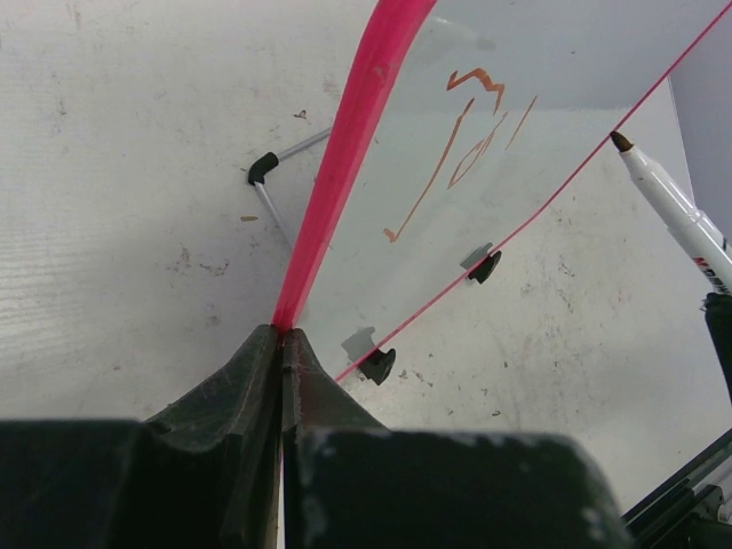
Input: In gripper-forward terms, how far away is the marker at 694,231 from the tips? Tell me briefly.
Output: To be level with the marker at 694,231, the gripper must still advance 2.4 cm.
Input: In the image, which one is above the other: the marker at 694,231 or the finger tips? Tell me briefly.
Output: The marker at 694,231 appears above the finger tips in the image.
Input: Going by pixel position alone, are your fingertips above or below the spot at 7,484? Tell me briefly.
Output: In the photo, the fingertips are above the spot at 7,484.
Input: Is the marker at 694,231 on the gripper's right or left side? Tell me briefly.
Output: In this image, the marker at 694,231 sits on the gripper's right.
